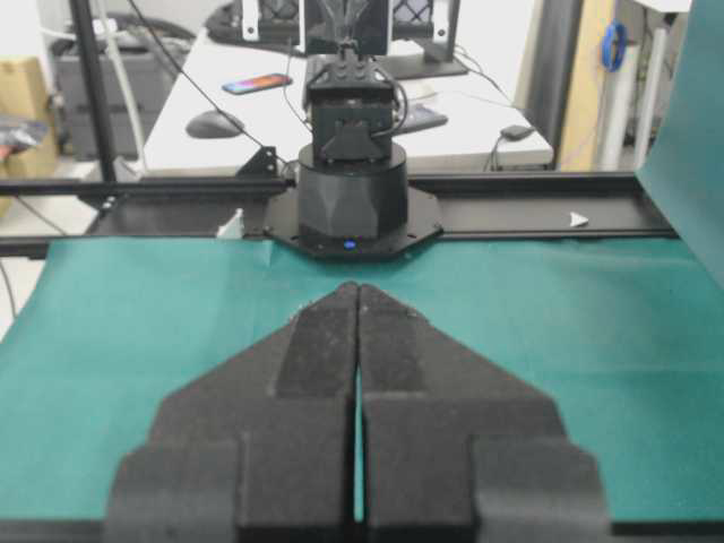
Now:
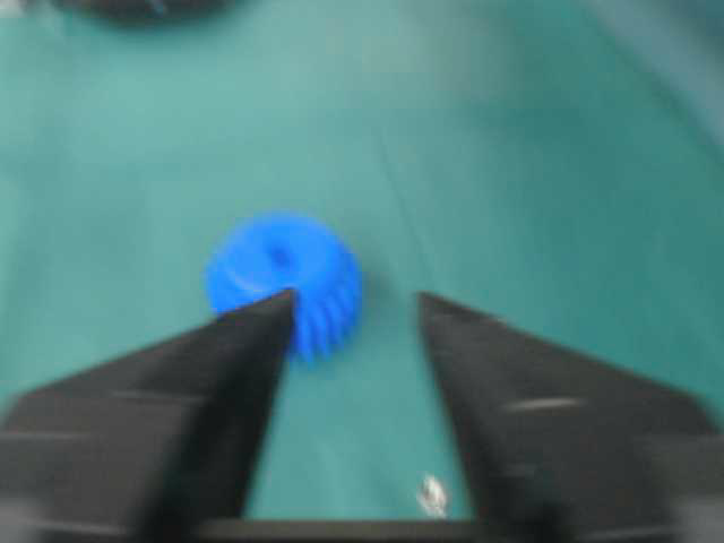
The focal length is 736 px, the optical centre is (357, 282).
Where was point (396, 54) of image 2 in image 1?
[549, 311]
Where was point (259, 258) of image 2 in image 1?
hidden
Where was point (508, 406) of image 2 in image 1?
on the gripper
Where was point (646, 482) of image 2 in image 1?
on the gripper
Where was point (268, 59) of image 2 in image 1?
[439, 303]
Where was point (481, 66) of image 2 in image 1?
[624, 330]
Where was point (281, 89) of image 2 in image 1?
[448, 330]
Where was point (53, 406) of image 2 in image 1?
on the gripper
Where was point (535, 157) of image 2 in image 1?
[673, 417]
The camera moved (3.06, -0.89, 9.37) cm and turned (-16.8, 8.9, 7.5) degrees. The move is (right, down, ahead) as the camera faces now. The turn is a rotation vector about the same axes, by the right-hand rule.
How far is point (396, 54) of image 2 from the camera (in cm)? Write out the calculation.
Match in image 1: (549, 311)
Lens distortion: small
Without the rotation = (549, 311) rotated by (16.8, -8.9, -7.5) degrees = (423, 75)
Disparity in x = 423 - 396 = 27 px
Pixels from centre = 423 - 357 = 66 px
Depth = (focal length · move right - pixels from centre · move ahead) / disparity = (736 · 3.06 - 66 · 9.37) / 27 = (2252.16 - 618.42) / 27 = 1633.74 / 27 = 60.5 cm
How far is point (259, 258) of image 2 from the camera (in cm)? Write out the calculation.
Match in image 1: hidden, so can't triangulate
Depth ≈ 38.3 cm
